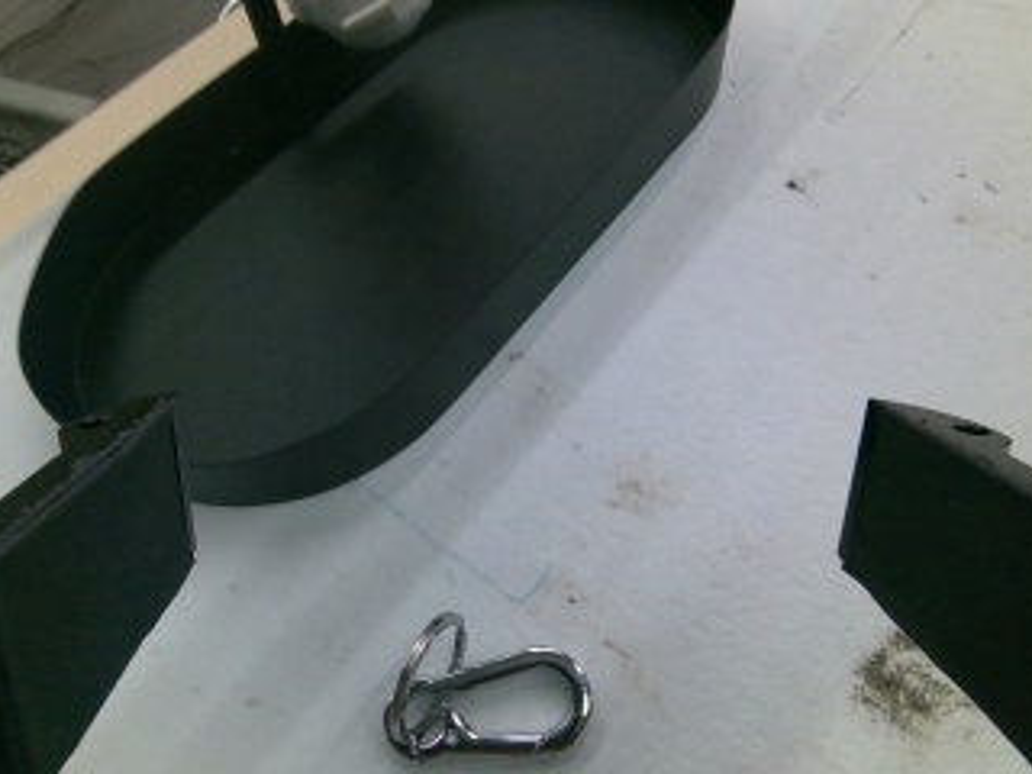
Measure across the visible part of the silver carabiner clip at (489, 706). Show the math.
Physical size ≈ 4.3 cm
Opposite edges: (400, 674), (576, 738)
Size in pixels = √((576 - 400)² + (738 - 674)²) = 187 px
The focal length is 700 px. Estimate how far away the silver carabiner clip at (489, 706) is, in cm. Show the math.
Depth = focal length × physical size / size in pixels = 700 × 4.3 / 187 = 16.1 cm
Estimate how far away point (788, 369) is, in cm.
19.8
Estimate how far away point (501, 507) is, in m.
0.190
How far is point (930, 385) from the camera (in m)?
0.189
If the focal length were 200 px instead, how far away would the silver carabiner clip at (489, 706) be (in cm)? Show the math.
Depth = focal length × physical size / size in pixels = 200 × 4.3 / 187 = 4.6 cm
